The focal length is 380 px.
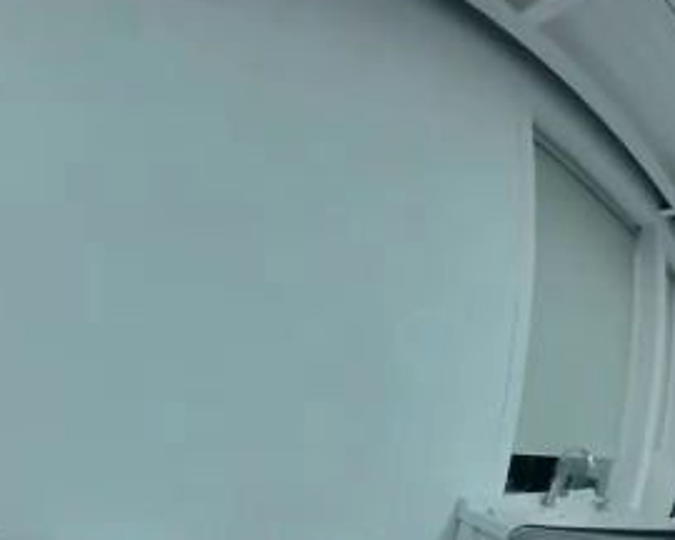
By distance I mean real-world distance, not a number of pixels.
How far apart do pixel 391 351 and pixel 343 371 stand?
166 millimetres

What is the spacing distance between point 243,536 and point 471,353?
0.908 m

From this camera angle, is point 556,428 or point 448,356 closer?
point 448,356

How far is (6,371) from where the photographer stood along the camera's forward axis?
1.953ft

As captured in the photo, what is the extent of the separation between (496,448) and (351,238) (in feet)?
2.933

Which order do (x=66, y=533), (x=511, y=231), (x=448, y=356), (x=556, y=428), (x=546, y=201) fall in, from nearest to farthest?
(x=66, y=533) < (x=448, y=356) < (x=511, y=231) < (x=556, y=428) < (x=546, y=201)

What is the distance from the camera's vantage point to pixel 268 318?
912mm

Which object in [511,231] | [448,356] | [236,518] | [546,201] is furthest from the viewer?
[546,201]

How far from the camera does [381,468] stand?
97.4 centimetres

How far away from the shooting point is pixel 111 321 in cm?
73.2

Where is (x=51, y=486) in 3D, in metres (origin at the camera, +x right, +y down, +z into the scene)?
(-0.615, 0.426, 0.571)

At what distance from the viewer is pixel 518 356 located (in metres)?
1.355

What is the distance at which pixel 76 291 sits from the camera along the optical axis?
2.334 ft

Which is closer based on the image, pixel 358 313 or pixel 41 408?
pixel 41 408

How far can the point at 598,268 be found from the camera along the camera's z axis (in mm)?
2159

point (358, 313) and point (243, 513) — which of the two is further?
point (358, 313)

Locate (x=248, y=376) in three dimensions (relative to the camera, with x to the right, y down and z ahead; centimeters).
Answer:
(-20.8, 24.5, 85.3)

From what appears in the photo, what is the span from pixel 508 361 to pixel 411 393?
0.475m

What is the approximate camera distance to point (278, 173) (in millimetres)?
1014

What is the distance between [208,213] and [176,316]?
0.852 feet

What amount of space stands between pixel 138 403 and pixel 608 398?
256.3 cm

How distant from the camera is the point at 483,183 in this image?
141.9cm

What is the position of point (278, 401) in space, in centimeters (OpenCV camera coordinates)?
(-14.0, 31.5, 87.4)
